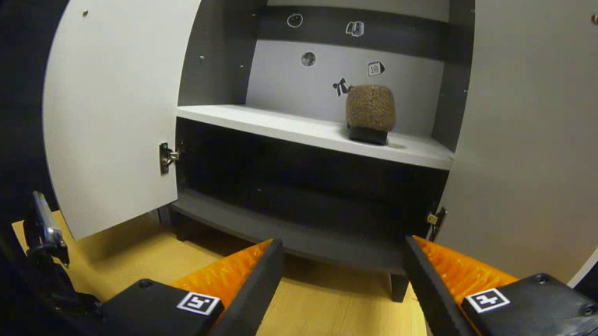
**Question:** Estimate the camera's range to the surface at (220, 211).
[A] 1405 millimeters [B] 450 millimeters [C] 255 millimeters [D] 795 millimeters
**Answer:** [B] 450 millimeters

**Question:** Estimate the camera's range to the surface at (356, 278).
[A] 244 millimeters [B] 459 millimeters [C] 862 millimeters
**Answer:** [B] 459 millimeters

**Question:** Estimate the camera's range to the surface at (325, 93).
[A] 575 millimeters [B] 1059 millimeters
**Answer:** [A] 575 millimeters

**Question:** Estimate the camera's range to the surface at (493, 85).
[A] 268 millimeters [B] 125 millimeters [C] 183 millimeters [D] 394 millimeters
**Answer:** [C] 183 millimeters

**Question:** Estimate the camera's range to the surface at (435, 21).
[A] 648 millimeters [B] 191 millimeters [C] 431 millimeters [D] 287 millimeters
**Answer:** [C] 431 millimeters

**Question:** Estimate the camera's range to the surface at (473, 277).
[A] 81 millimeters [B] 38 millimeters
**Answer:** [A] 81 millimeters

